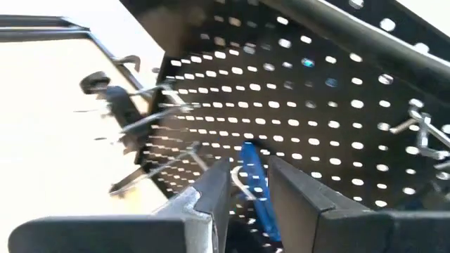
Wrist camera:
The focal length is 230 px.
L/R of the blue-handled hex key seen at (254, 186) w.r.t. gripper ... Right.
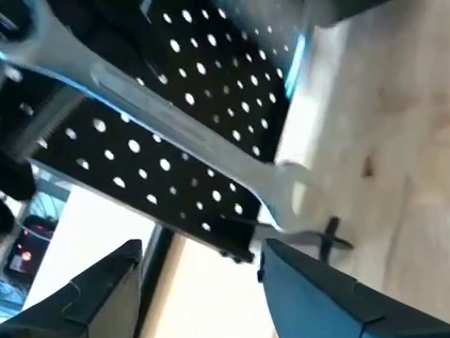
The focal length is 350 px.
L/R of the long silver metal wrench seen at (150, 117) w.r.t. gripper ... Left.
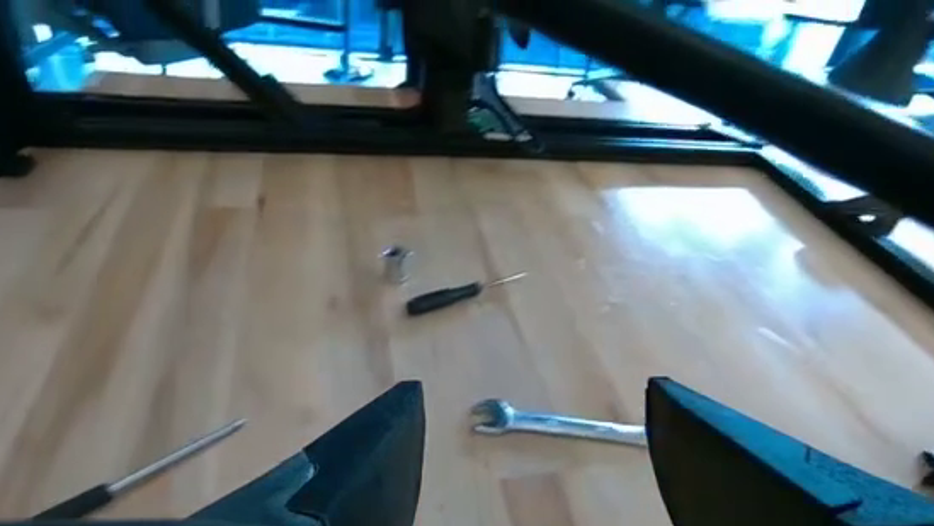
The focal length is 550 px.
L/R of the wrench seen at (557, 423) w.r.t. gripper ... Right.
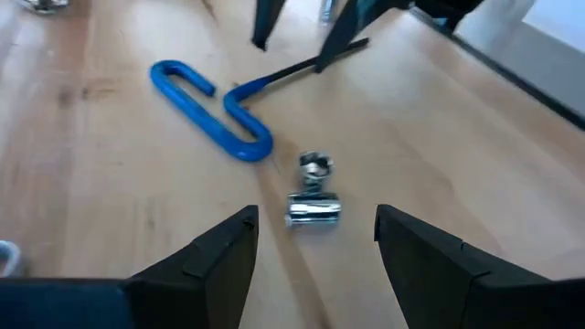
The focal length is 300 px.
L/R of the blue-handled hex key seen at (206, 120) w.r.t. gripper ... Left.
